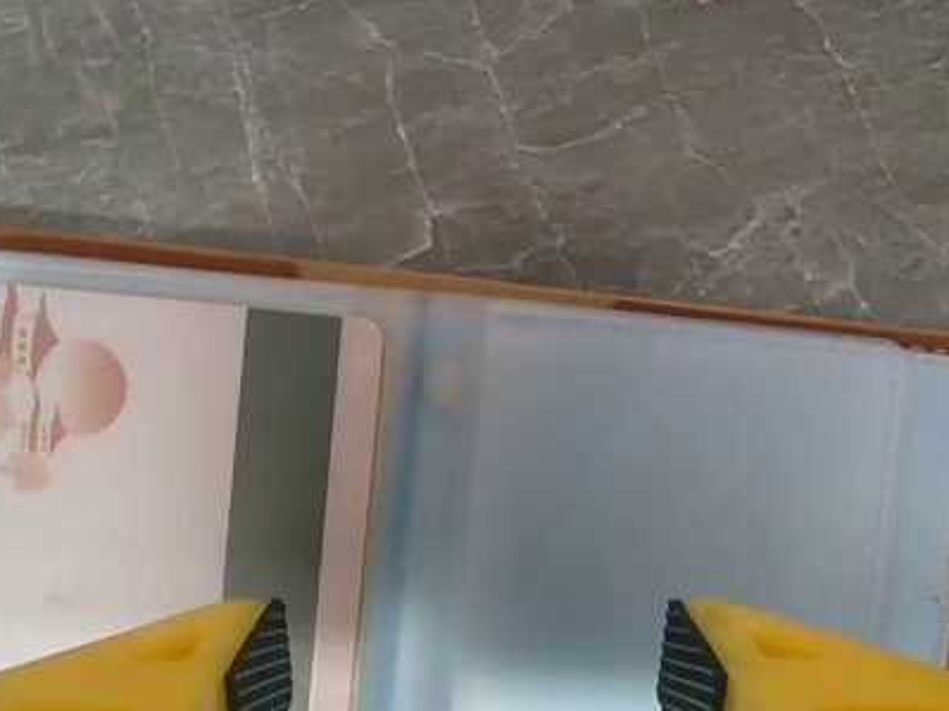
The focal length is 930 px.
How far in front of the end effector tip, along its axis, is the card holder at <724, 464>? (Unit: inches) About 1.1 inches, forward only.
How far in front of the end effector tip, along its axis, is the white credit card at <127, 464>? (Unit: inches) About 1.3 inches, forward only.
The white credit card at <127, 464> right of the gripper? No
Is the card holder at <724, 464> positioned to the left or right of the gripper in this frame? Right, no doubt.
